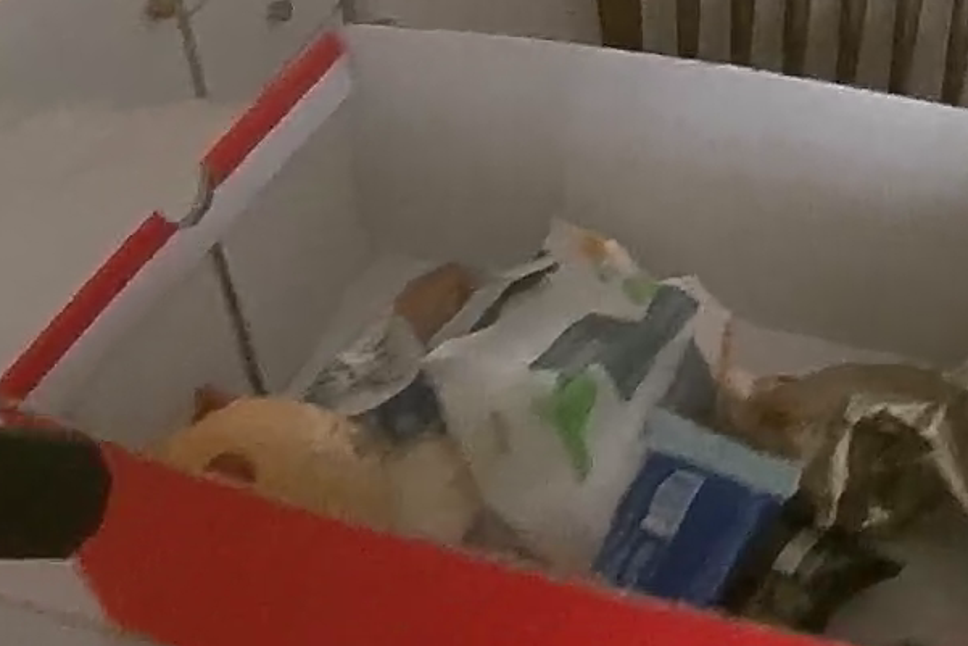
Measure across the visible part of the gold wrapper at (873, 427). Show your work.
Actual size: about 5.4 cm
Opposite edges: (868, 364), (883, 533)
Size in pixels = sqrt((883 - 868)^2 + (533 - 364)^2) = 170 px
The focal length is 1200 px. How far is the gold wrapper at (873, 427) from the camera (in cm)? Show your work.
Depth = focal length * actual size / size in pixels = 1200 * 5.4 / 170 = 38.1 cm
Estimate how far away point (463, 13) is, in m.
1.24
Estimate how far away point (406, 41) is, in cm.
42.0
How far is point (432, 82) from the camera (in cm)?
43.0
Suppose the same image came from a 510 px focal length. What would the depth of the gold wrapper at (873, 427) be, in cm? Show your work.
Depth = focal length * actual size / size in pixels = 510 * 5.4 / 170 = 16.2 cm
